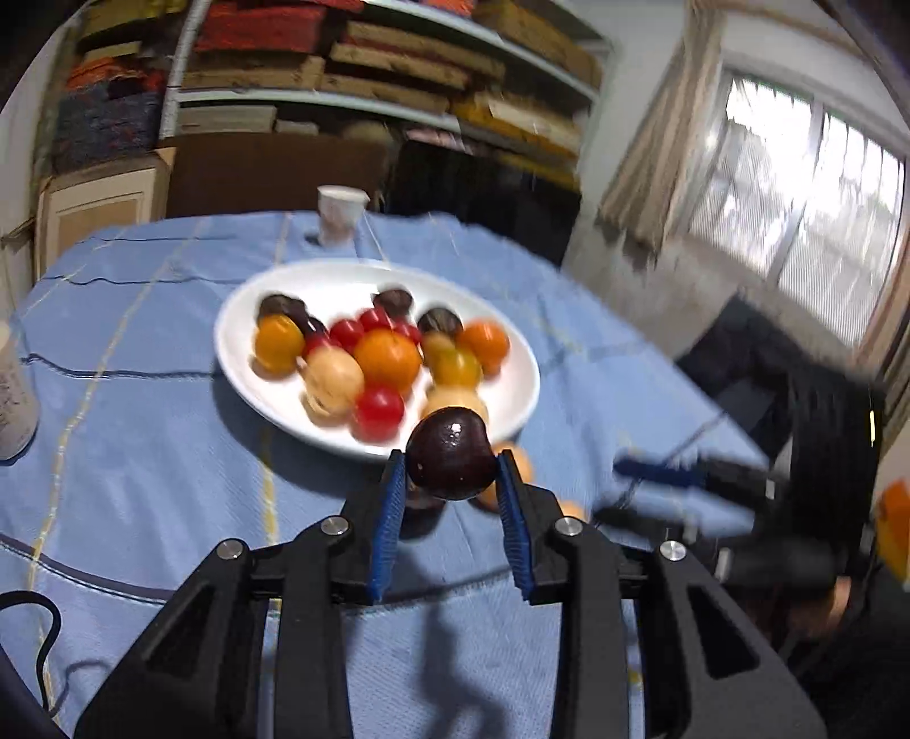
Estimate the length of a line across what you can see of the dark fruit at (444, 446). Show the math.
True size ≈ 3.2 cm
Opposite edges: (434, 412), (462, 499)
Apparent size = sqrt((462 - 434)^2 + (499 - 412)^2) = 91 px
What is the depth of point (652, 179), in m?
1.161
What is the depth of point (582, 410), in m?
0.299
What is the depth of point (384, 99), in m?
1.008
